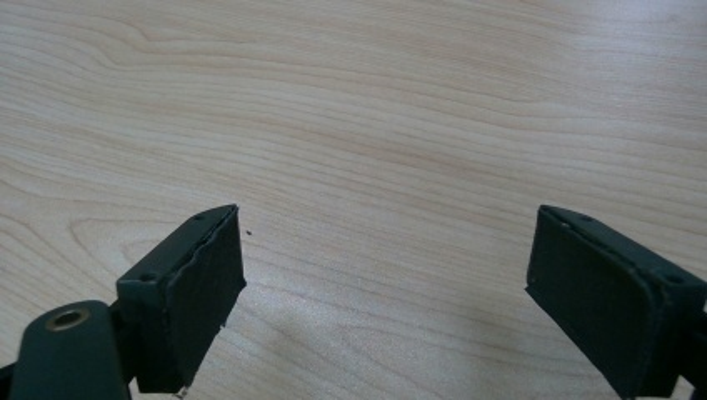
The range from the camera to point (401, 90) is 0.18 m.
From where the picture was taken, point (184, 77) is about 0.19 m away.
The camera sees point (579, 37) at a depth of 0.20 m.
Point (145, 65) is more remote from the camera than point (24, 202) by 0.05 m.
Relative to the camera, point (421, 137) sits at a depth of 0.16 m.
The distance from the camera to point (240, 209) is 0.14 m.
